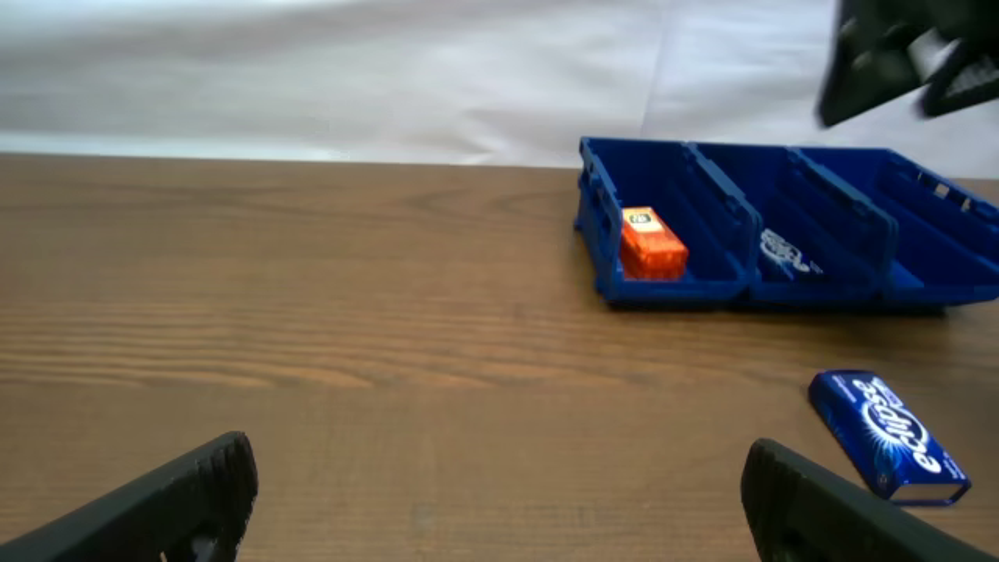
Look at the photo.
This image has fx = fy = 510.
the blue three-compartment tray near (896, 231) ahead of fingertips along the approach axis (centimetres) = 28
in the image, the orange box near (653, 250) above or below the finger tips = above
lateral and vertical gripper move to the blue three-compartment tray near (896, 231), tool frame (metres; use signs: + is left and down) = (-0.27, 0.05)
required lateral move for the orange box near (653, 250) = right
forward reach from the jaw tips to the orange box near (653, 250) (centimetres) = 28
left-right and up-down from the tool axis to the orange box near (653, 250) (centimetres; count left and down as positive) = (-10, 7)
